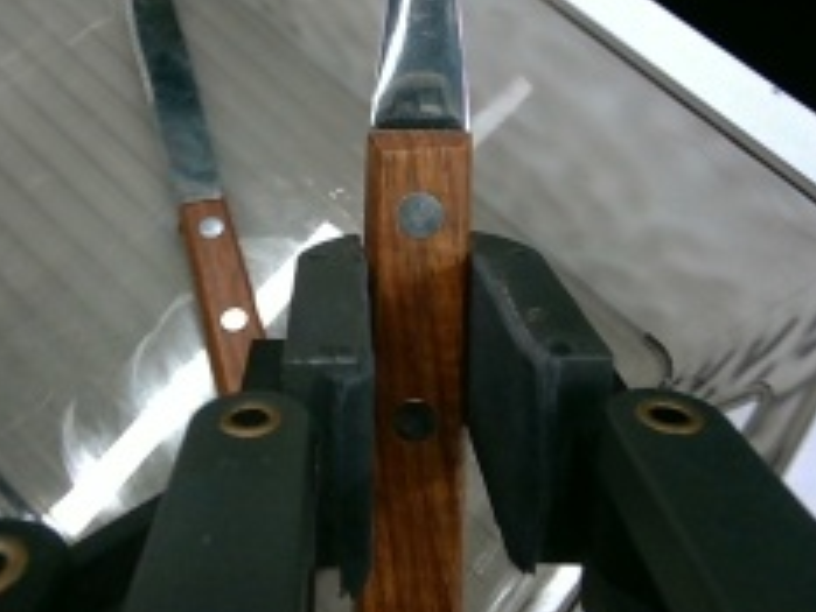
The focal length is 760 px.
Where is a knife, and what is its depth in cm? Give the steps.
Position in the image: (418, 145)
Edge pixels: (370, 243), (468, 245)
Apparent span = √((468 - 370)² + (245 - 243)²) = 98 px
Actual span ≈ 1.2 cm
Depth = focal length × actual span / apparent span = 760 × 1.2 / 98 = 9.3 cm
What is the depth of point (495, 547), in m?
0.191
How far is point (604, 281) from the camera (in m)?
0.223
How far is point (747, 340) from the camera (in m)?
0.189
